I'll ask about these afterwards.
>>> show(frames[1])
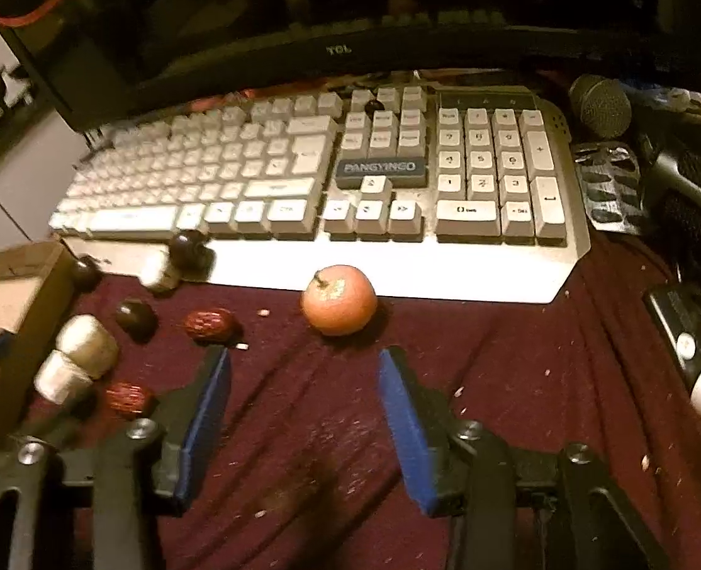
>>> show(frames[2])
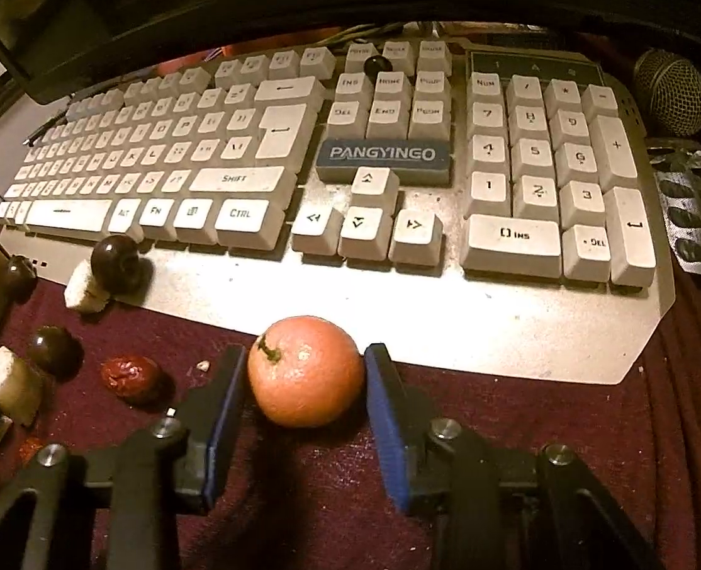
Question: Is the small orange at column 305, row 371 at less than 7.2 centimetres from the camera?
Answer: nope

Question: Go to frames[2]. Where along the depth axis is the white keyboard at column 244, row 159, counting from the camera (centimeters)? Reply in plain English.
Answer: The white keyboard at column 244, row 159 is at a depth of 16.4 centimetres.

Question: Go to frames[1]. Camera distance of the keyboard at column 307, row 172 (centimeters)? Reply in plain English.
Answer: The keyboard at column 307, row 172 appears at a camera distance of 23.5 centimetres.

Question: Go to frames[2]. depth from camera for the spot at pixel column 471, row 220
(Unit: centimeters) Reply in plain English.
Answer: The camera is separated from the spot at pixel column 471, row 220 by 12.5 centimetres.

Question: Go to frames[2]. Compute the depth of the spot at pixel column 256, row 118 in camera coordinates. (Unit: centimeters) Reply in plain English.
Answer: The range from the camera to the spot at pixel column 256, row 118 is 17.4 centimetres.

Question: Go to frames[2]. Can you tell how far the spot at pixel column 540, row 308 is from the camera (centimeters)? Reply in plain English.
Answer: Measured from the camera, the spot at pixel column 540, row 308 is 12.3 centimetres away.

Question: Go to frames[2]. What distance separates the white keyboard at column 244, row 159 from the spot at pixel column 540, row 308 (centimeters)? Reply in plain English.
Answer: The vector from the white keyboard at column 244, row 159 to the spot at pixel column 540, row 308 has a length of 13.8 centimetres.

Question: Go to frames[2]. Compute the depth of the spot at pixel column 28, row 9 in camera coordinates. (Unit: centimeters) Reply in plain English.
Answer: The spot at pixel column 28, row 9 is at a depth of 17.3 centimetres.

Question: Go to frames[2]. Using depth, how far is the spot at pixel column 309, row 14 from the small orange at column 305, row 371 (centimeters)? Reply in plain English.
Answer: A string stretched from the spot at pixel column 309, row 14 to the small orange at column 305, row 371 would measure 19.6 centimetres.

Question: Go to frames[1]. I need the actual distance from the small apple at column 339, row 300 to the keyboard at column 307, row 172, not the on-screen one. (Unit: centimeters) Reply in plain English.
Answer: The distance separating the small apple at column 339, row 300 and the keyboard at column 307, row 172 is roughly 10.0 centimetres.

